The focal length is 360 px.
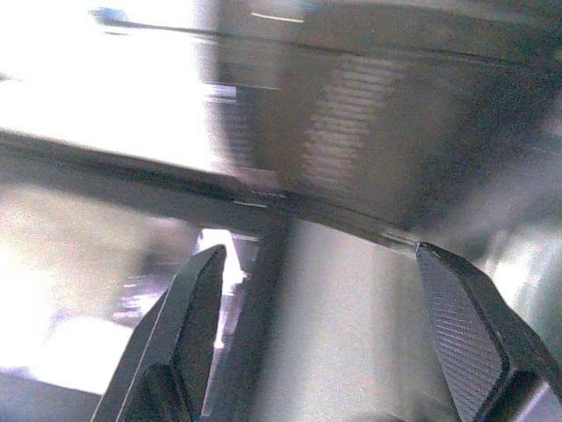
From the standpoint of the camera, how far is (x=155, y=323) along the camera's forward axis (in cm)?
7.4

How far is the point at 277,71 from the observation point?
0.986 feet

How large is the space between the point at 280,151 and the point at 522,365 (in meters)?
0.35

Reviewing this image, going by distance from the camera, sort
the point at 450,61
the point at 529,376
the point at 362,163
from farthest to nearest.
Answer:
the point at 362,163, the point at 450,61, the point at 529,376

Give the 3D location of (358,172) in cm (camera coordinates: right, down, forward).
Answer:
(8.9, -3.9, 41.3)

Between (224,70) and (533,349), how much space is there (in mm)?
293

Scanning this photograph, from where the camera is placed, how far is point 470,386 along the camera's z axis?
0.253 feet

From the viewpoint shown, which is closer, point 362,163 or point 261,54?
point 261,54

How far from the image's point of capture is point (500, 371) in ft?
0.23

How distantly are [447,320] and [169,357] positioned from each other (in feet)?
0.22

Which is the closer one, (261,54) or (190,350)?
(190,350)

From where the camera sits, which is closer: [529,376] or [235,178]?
[529,376]

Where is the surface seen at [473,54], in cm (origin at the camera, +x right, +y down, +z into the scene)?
(13.6, -10.7, 25.2)

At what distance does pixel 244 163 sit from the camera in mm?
434

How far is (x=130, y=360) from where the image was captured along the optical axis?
6.8 centimetres

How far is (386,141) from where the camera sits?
14.24 inches

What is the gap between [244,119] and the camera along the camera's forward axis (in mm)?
360

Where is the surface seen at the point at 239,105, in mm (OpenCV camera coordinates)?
(-41, -97, 344)

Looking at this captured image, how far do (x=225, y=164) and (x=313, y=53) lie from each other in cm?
20.2

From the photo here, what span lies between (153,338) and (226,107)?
30.6 cm

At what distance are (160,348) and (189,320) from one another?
0.40 inches

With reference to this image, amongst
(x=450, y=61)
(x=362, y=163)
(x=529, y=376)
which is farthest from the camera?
(x=362, y=163)

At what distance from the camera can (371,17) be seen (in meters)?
0.25
